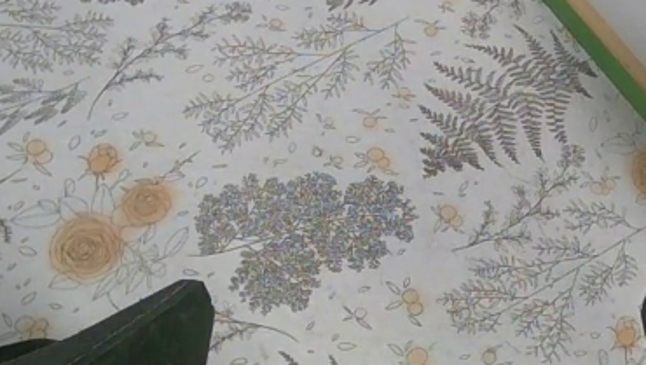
> what depth is point <505, 79> at
Report lengths in millimeters.
515
> please estimate depth for point <72, 308>
Report lengths in millimeters.
434
> In this photo, does point <74, 58> lie less than 300 millimeters from the point the shot was taken from? Write 1 for yes and 0 for no.
0
> Tell me the distance from the camera to point <414, 67>. Report lengths in millimeters.
514
> Let me know whether point <330, 63> is farther from the camera than 300 millimeters. Write 1 for yes and 0 for no.
1
> How far does point <374, 35> lie from the point of view of this shot, in millimeters?
524
> Please tell me the depth of point <133, 91> as seen from the camera. Report lengths in millimeters.
495
